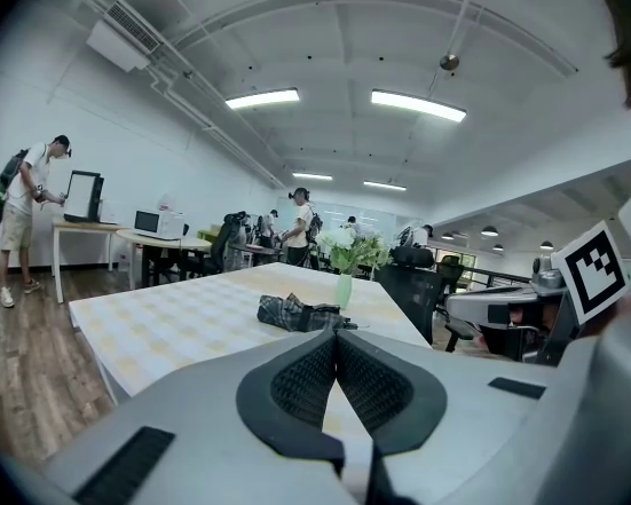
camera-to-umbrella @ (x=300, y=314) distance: 0.41 metres
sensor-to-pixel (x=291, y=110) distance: 3.39 metres
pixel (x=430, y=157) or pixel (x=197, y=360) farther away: Pixel (x=430, y=157)
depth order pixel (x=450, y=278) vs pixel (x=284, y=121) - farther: Pixel (x=284, y=121)
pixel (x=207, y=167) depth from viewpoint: 3.66 metres
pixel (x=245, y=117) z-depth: 3.69 metres
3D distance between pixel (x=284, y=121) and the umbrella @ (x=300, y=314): 5.04 metres
